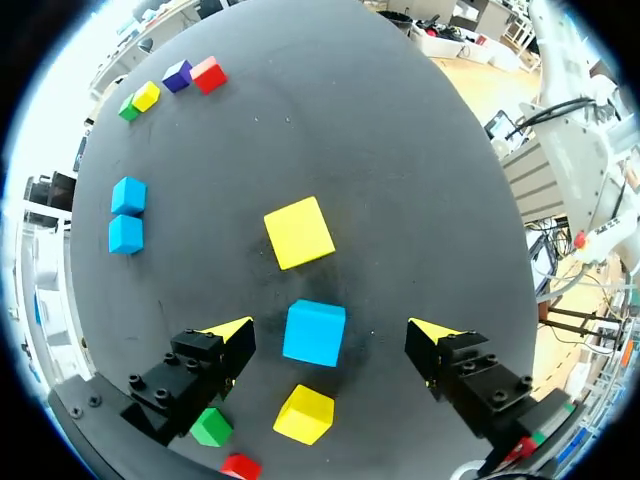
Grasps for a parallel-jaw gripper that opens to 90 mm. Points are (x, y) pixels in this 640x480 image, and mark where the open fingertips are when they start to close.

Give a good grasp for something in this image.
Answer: [[267, 253], [345, 222]]

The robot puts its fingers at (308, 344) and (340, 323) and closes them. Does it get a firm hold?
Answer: No

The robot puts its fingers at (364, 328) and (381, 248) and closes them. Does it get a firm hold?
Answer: No

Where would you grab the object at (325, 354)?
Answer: [[276, 317], [359, 333]]

